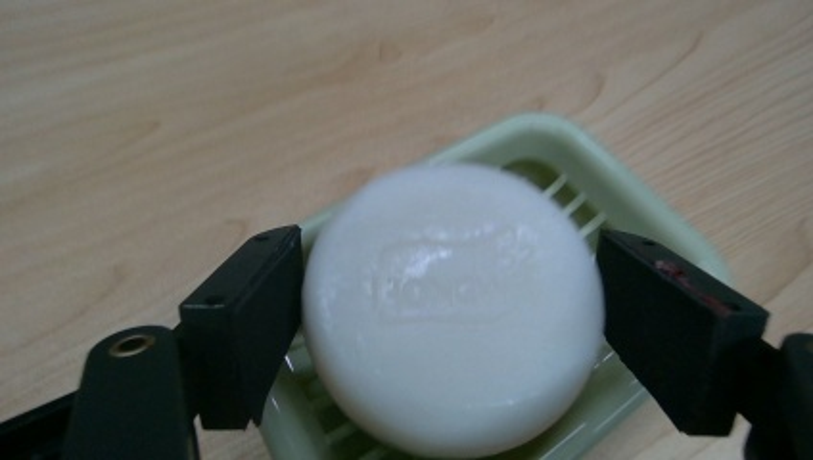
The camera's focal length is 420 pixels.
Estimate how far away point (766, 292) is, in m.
0.142
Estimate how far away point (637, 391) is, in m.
0.085
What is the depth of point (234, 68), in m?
0.188
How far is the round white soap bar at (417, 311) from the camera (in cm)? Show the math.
Actual size: about 5.4 cm
Opposite edges: (303, 311), (603, 311)
Apparent size = 603 - 303 = 300 px
Distance from the camera = focal length * actual size / apparent size = 420 * 5.4 / 300 = 7.6 cm
